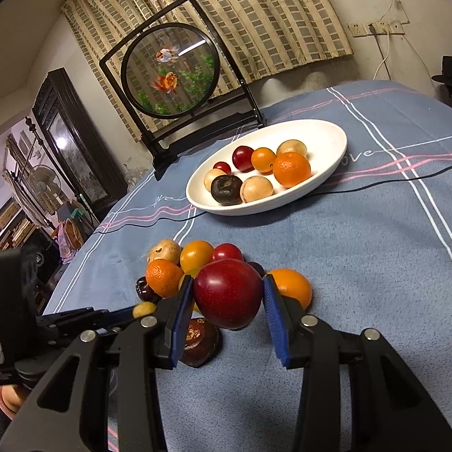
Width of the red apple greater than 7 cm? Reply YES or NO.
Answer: NO
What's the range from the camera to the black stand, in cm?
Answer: The distance from the camera to the black stand is 46.4 cm.
